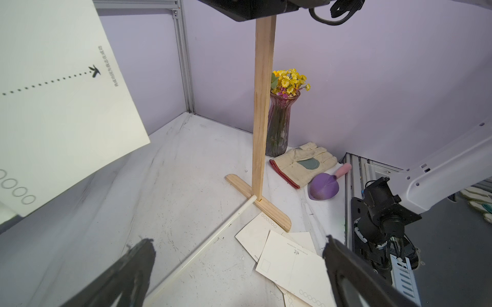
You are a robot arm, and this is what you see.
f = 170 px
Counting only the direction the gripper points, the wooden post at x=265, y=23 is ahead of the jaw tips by 0.229 metres.
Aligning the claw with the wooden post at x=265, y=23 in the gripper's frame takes 0.033 metres to the right and 0.128 metres up.
